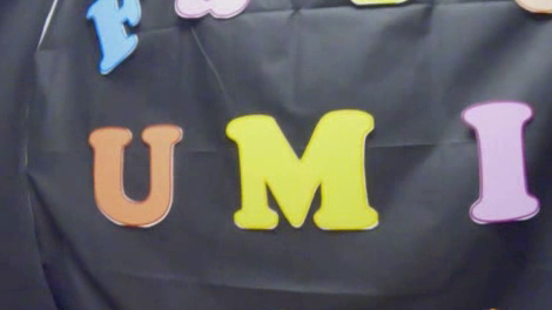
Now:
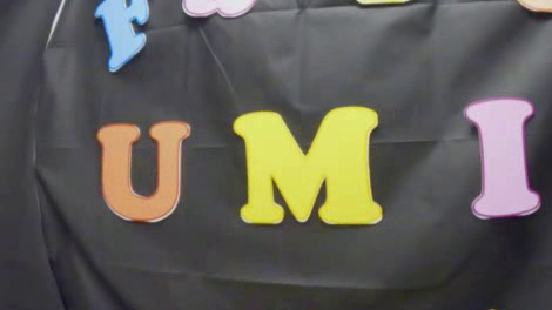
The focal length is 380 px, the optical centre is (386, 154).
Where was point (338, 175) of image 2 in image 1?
[334, 179]
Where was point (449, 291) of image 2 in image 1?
[447, 297]
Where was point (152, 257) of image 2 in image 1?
[145, 263]
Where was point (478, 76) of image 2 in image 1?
[476, 79]
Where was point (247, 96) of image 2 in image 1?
[240, 99]
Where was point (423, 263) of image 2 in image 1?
[420, 269]
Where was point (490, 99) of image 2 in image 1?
[488, 102]
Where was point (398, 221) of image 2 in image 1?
[395, 226]
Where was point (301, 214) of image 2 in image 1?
[296, 219]
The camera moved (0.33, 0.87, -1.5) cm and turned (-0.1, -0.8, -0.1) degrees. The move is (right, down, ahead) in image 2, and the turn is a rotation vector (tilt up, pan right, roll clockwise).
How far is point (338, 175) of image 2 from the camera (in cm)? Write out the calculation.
Same point in image 1: (334, 179)
Lens distortion: small
Corrected for the turn = (334, 179) rotated by (0.1, 0.8, 0.1) degrees = (339, 178)
Shift in y = 178 - 175 = 3 px, too small to triangulate
Depth ≈ 79.6 cm
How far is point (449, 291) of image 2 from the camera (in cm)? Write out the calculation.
Same point in image 1: (447, 297)
Lens distortion: too large to triangulate
Depth ≈ 76.9 cm
